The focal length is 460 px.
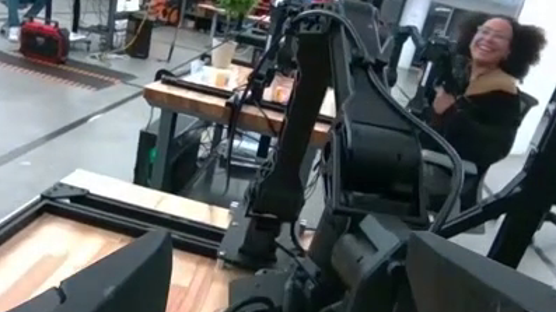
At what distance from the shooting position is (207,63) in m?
2.221

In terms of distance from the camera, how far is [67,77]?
4.481m

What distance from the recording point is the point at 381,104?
38.2 cm

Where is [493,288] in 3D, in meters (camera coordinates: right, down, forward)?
(0.036, 0.022, 0.076)

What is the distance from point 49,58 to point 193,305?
4.981 meters

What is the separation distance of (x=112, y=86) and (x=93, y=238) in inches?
165.35

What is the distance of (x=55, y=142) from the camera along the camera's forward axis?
9.864 feet

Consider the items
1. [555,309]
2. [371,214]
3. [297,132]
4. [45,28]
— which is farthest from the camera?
[45,28]

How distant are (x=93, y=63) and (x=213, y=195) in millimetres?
3327

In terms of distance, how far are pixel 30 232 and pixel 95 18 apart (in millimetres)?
5238

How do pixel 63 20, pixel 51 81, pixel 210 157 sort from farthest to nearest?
pixel 63 20 > pixel 51 81 > pixel 210 157

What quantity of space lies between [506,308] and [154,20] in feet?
17.174

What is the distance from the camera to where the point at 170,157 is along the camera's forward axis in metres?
1.926

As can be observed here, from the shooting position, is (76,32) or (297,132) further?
(76,32)

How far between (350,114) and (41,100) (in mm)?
3948

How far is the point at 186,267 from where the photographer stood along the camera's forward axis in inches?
27.18

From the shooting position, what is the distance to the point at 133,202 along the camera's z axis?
2.673 ft

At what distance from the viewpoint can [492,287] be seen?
0.076 meters

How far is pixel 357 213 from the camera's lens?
0.327 meters

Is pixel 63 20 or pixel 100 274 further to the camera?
pixel 63 20

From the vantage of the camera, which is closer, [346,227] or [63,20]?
[346,227]

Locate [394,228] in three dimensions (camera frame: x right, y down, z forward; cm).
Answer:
(7.8, 4.9, 30.8)

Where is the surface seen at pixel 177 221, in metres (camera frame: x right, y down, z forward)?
(-0.177, 0.115, 0.782)
